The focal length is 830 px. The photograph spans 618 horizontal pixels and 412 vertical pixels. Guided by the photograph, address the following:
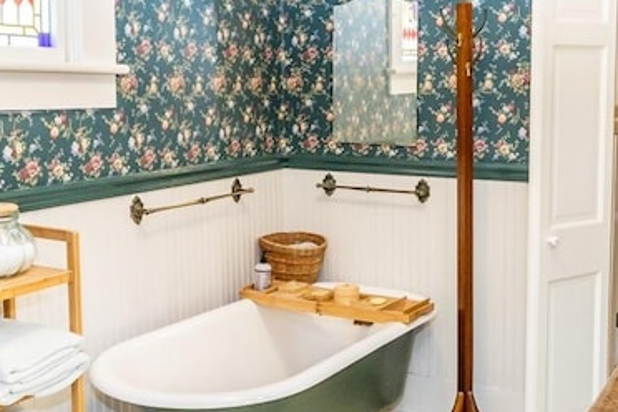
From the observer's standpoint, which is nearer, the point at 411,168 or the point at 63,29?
the point at 63,29

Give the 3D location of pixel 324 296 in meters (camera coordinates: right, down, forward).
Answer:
(0.07, 0.39, 3.66)

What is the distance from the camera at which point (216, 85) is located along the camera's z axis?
3.67 meters

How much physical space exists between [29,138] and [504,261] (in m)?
2.02

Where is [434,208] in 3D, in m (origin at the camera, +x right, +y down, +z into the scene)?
(0.57, 0.01, 3.78)

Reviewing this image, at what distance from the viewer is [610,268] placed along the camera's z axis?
3.43 meters

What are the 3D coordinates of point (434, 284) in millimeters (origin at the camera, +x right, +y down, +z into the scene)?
(579, 363, 3837)

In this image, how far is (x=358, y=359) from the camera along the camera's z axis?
10.2 feet

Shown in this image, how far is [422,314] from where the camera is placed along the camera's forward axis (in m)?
3.56

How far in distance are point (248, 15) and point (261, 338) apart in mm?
1465

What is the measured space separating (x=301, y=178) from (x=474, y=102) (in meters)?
0.97

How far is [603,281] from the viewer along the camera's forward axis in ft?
11.1

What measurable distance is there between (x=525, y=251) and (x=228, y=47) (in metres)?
1.59

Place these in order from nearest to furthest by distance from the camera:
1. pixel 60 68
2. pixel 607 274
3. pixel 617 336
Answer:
pixel 60 68 < pixel 607 274 < pixel 617 336

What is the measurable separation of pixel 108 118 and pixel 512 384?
207 centimetres

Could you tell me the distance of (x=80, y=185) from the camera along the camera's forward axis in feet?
9.86

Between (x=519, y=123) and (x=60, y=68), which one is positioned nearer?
(x=60, y=68)

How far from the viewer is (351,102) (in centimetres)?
392

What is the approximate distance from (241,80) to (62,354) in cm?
176

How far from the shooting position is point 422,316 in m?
3.56

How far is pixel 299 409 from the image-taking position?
113 inches

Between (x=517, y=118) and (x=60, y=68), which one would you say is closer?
(x=60, y=68)

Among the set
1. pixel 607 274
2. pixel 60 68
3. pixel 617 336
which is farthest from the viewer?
pixel 617 336
